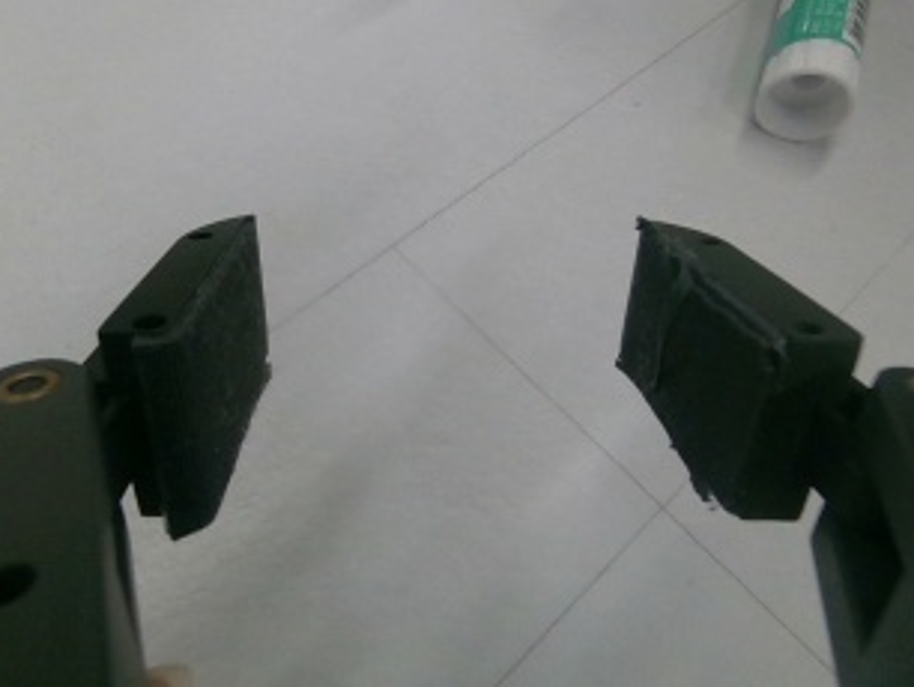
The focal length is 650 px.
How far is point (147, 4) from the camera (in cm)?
21.9
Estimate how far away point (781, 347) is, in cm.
7.5
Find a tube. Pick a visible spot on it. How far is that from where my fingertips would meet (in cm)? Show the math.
Where the fingertips would meet: pixel (432, 300), depth ≈ 10.8 cm
Tube: pixel (816, 46), depth ≈ 18.1 cm
Ahead = object depth - fingertip depth = 18.1 - 10.8 = 7.3 cm
Right of the fingertips ≈ 11.2 cm
Down from the fingertips ≈ -7.5 cm
Distance = √(ahead² + right² + down²) = √(7.3² + 11.2² + (-7.5)²) = 15.3 cm
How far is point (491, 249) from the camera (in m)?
0.177
